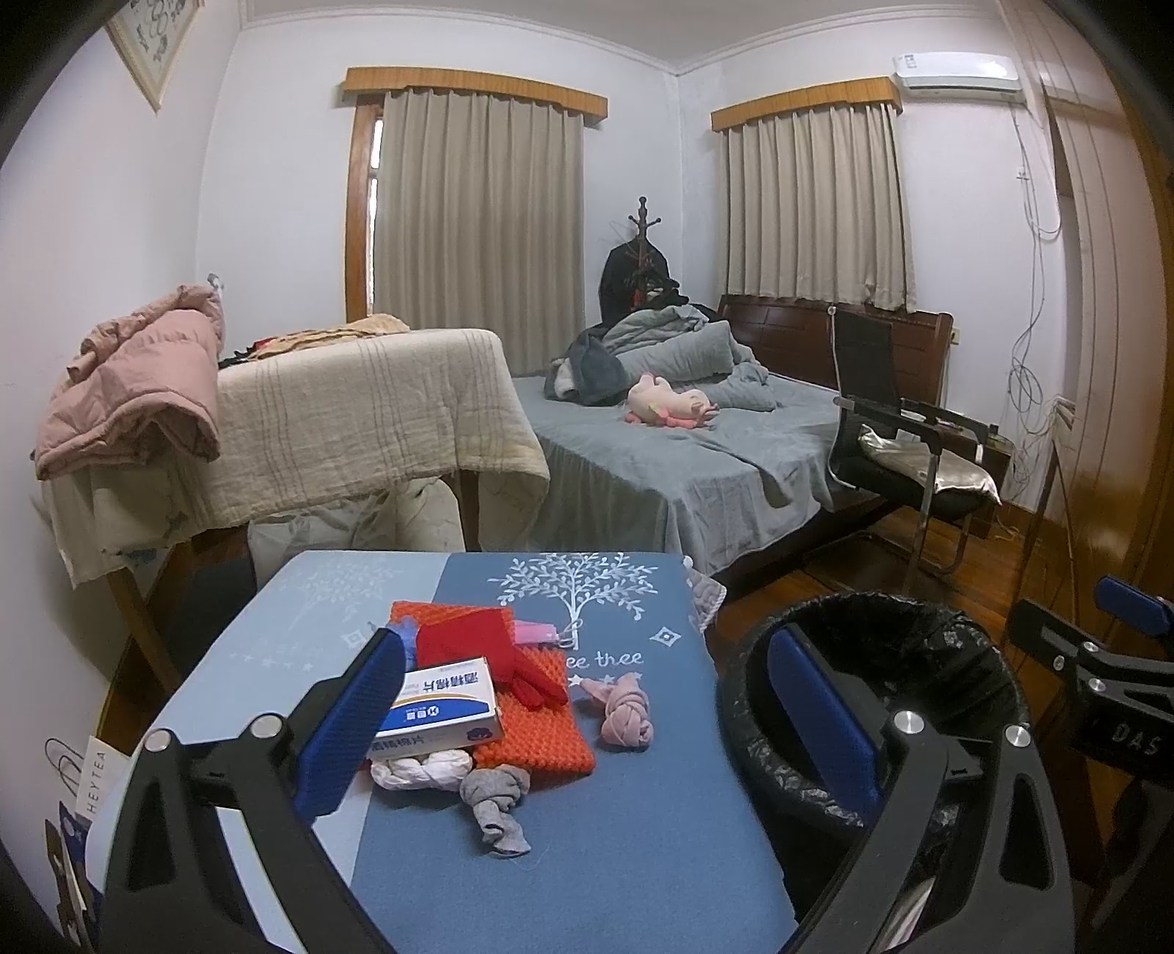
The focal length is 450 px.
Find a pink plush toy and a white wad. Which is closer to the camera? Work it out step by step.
Pink plush toy: pixel (668, 403), depth ≈ 141.6 cm
White wad: pixel (419, 769), depth ≈ 25.4 cm
Compare the depths: 25.4 < 141.6
Answer: white wad
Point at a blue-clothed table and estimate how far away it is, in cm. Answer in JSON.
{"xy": [623, 828], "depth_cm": 25.9}
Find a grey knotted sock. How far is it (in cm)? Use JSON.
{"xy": [495, 803], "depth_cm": 24.1}
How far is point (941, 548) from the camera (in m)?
1.526
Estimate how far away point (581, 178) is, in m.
2.602
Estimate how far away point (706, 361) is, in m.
1.748
